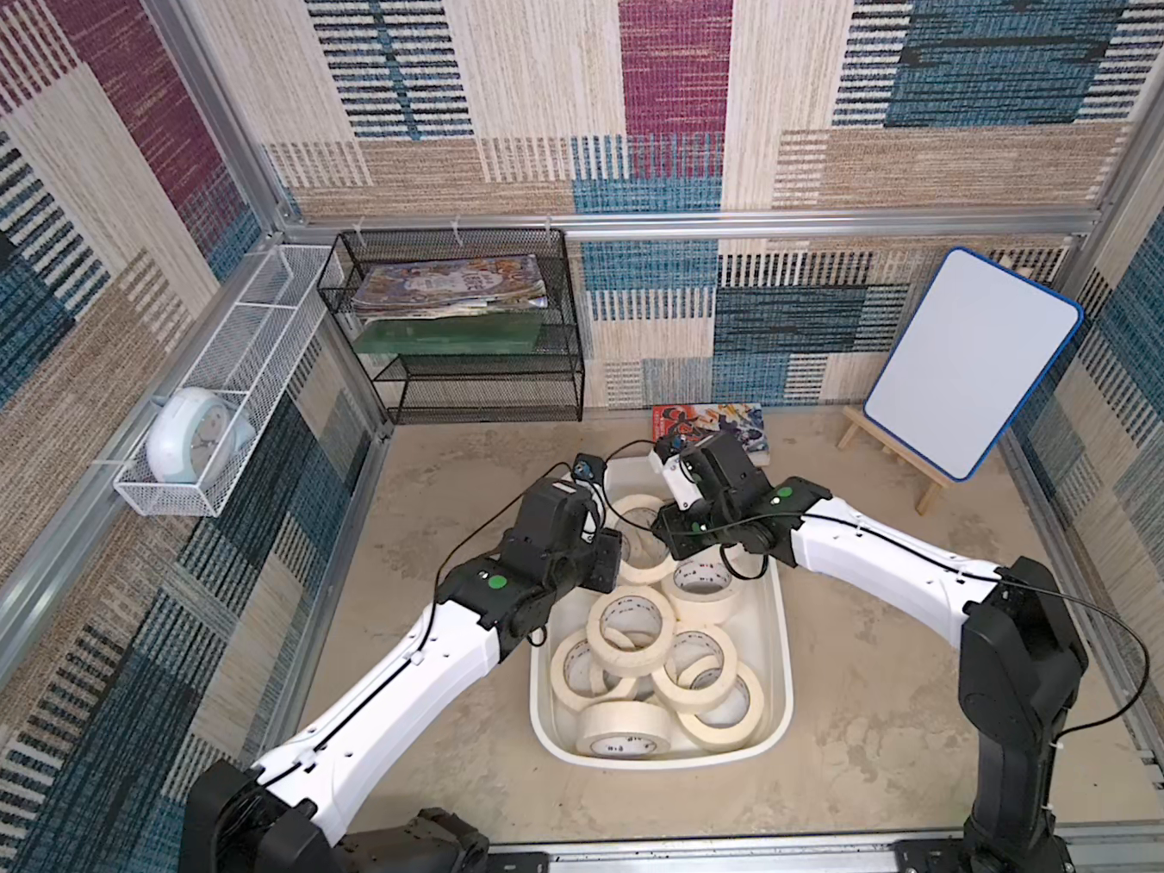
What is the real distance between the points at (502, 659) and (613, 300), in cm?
70.0
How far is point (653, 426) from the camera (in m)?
1.200
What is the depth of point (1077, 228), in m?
0.973
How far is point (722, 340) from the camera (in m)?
1.166
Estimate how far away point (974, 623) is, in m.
0.489
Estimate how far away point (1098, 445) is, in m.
1.022
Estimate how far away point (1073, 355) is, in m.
1.071
